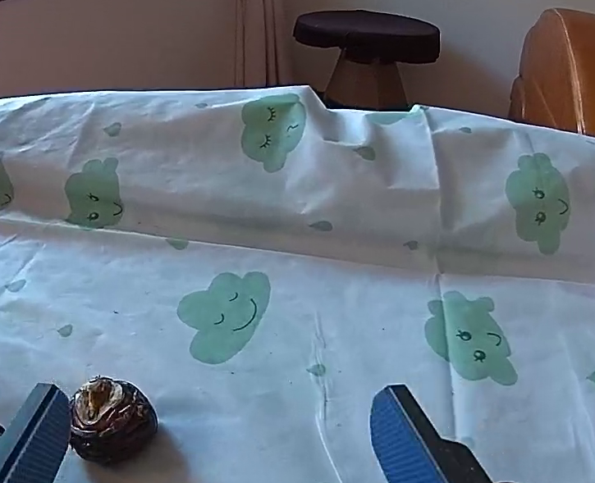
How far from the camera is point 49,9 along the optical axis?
1277 mm

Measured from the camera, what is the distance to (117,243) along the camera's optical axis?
11.55 inches

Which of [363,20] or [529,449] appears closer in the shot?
[529,449]

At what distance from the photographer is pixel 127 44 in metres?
1.63

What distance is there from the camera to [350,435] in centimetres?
19.1

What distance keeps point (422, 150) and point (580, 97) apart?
91.1 centimetres

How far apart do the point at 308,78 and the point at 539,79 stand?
122.5 centimetres

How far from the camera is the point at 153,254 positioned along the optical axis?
0.941ft

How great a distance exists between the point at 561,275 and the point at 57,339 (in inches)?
11.40

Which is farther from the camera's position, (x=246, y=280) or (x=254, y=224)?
(x=254, y=224)

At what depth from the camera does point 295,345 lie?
0.767 feet

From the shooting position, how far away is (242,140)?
0.32 meters

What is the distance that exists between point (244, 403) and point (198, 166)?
0.16 m

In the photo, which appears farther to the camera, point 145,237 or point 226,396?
point 145,237

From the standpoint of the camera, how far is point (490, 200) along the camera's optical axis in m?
0.29

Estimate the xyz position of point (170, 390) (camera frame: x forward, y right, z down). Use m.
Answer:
(0.206, -0.054, 0.065)

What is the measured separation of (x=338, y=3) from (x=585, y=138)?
86.83 inches

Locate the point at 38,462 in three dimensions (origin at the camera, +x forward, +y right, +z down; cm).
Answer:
(8.6, -5.1, 4.5)

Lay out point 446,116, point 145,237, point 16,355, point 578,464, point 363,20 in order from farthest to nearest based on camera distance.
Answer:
point 363,20
point 446,116
point 145,237
point 16,355
point 578,464

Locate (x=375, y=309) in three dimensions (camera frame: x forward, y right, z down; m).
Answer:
(0.257, 0.041, 0.035)

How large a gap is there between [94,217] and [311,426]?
0.20 metres

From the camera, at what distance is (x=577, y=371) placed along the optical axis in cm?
22.2

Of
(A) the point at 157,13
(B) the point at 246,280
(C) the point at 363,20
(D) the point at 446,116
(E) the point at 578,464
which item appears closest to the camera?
(E) the point at 578,464
